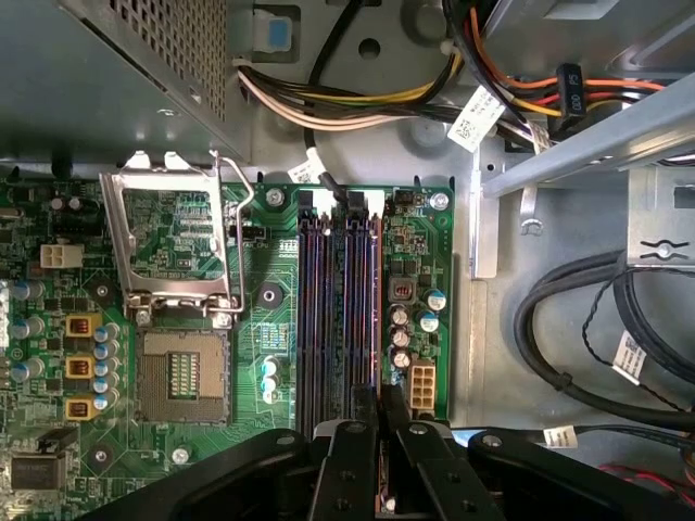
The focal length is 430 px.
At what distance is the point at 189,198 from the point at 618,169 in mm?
171

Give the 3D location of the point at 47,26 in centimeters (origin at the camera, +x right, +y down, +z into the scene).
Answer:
(-5.3, -4.2, 7.5)

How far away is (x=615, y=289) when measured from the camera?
18.2 cm

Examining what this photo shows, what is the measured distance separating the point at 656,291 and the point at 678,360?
0.044 meters

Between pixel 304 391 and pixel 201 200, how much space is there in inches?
3.76

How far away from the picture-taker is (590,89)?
0.172 metres

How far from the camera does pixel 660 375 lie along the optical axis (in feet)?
0.649

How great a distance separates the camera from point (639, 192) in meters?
0.147

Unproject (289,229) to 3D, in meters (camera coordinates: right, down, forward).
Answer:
(-0.026, -0.016, 0.190)

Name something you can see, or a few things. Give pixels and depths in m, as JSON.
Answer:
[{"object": "ram", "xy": [376, 315], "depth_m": 0.180}]

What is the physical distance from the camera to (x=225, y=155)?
17.3 cm

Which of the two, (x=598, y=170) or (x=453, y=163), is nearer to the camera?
(x=598, y=170)

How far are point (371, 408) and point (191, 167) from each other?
0.361 feet

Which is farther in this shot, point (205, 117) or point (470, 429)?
point (470, 429)

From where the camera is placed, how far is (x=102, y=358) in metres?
0.184

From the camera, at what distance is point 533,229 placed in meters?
0.166

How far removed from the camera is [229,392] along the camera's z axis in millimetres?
191

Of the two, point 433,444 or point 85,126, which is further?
point 85,126
